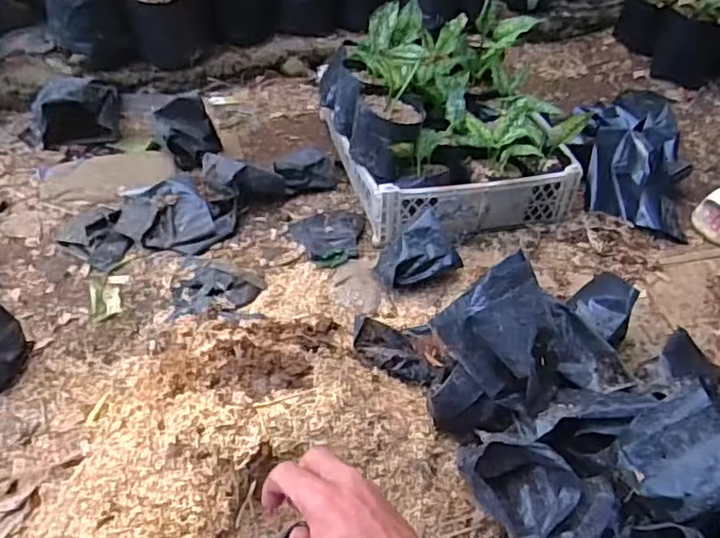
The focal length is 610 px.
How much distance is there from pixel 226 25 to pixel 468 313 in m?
1.054

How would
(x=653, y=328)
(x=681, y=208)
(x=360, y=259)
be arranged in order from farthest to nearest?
1. (x=681, y=208)
2. (x=360, y=259)
3. (x=653, y=328)

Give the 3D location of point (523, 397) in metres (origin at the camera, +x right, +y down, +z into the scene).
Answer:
(0.191, 0.150, 0.691)

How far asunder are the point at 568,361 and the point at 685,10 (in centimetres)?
122.6

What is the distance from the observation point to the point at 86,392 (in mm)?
885

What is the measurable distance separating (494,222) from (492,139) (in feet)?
0.483

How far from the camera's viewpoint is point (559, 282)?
3.332 ft

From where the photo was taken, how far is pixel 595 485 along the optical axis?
2.100 ft

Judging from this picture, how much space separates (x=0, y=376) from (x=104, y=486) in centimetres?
31.7

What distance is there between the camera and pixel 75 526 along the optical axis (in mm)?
665

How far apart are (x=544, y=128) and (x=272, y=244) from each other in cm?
56.4

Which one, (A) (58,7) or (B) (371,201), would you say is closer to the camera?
(B) (371,201)

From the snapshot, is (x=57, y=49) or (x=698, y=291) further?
(x=57, y=49)

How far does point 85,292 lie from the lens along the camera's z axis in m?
1.031

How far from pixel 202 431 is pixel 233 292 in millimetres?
350

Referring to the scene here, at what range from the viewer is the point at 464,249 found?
1.093 m

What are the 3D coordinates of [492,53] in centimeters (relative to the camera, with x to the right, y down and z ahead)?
(28.3, -45.4, 130.0)

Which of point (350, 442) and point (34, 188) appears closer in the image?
point (350, 442)

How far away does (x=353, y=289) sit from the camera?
3.326 feet

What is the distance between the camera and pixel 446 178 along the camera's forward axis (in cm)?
108.1

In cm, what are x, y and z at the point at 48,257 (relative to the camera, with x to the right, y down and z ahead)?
(-52.1, -1.7, 110.3)

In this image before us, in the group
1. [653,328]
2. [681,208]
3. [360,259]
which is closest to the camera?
[653,328]

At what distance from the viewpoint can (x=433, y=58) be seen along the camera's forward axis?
1268 mm
